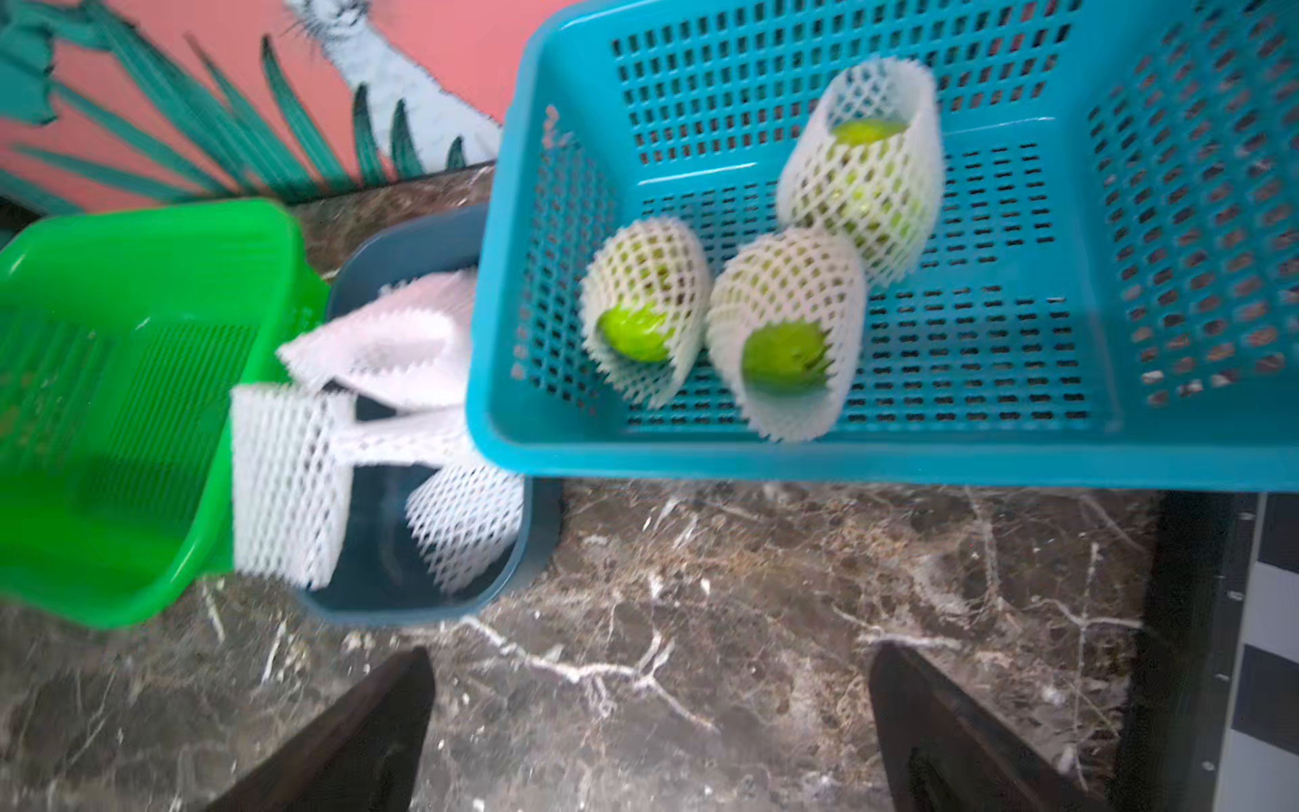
To pick up the fruit near <787, 350>, how wide is it across? Measure in millimetres. Number only. Answer: 38
how far apart the fruit near <787, 350> and the teal basket near <1080, 345>
Measure in millimetres. Number only. Answer: 179
